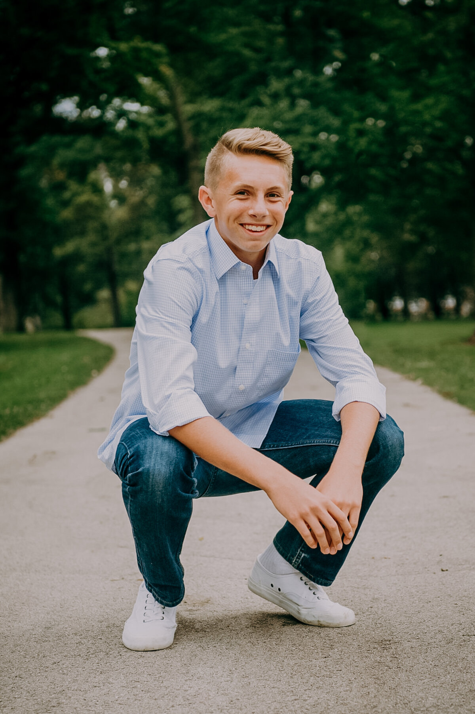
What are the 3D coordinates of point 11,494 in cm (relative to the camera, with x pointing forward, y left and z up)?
(424, 138, -84)

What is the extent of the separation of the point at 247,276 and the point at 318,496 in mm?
864

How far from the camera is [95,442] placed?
577 centimetres

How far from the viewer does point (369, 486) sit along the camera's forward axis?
240 centimetres

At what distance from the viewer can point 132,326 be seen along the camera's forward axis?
41281 millimetres

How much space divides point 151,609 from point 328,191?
564 inches

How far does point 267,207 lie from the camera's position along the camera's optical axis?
2.45 m

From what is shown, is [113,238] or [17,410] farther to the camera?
[113,238]

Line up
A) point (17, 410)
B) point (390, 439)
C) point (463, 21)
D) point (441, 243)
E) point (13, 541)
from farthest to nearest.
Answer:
1. point (441, 243)
2. point (463, 21)
3. point (17, 410)
4. point (13, 541)
5. point (390, 439)

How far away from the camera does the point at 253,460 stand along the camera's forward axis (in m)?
2.13

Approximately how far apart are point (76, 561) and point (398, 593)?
141 centimetres

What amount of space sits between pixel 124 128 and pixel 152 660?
18.0 m

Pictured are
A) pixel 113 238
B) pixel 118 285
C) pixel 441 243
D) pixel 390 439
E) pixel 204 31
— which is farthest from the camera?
pixel 118 285

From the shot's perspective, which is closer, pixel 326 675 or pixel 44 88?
pixel 326 675

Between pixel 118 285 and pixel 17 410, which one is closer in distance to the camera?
pixel 17 410

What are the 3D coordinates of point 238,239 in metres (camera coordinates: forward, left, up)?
(2.49, 0.00, 0.42)

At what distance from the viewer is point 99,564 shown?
307cm

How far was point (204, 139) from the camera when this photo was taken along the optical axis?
57.4 ft

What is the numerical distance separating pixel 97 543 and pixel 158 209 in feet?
110

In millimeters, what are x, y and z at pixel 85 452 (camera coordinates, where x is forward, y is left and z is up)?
(5434, 1189, -749)

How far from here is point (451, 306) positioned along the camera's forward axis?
55281 millimetres

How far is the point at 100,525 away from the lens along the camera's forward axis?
366 cm

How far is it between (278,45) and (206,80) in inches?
105
